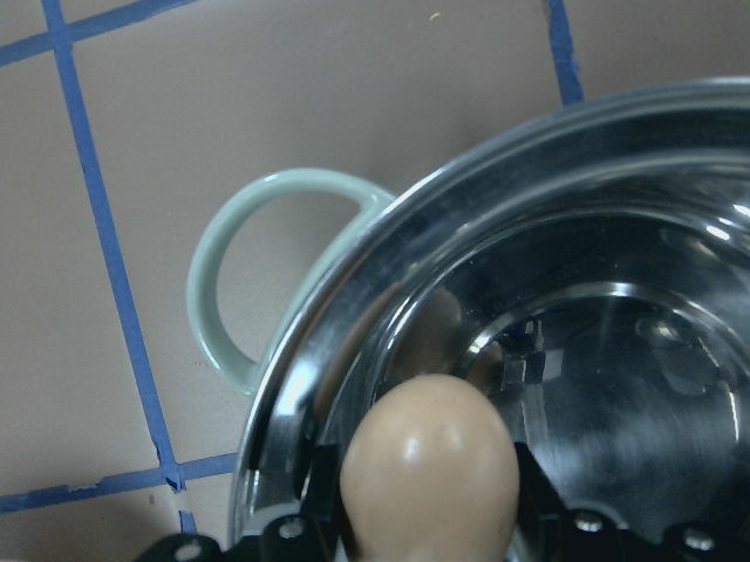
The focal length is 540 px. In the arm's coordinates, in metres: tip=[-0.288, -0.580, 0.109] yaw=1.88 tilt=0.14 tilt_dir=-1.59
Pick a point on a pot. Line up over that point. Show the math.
Pot: pixel (564, 269)
Where the gripper would land: (420, 477)
Offset right in the picture ~ 0.051 m
Offset up in the picture ~ 0.059 m
Picture right, in the arm's axes = (cos(yaw), sin(yaw)) = (cos(1.88), sin(1.88)) = (-0.304, 0.953)
Picture up, in the arm's axes = (-sin(yaw), cos(yaw)) = (-0.953, -0.304)
Move = offset right * picture right + offset up * picture up = 0.051 * (-0.304, 0.953) + 0.059 * (-0.953, -0.304) = (-0.072, 0.031) m
Goal = tip + move = (-0.288, -0.580) + (-0.072, 0.031) = (-0.360, -0.549) m
Distance to move = sqrt((-0.072)**2 + 0.031**2) = 0.078 m
Lined up before the move (within 0.02 m)? 0.078 >= 0.02, so no
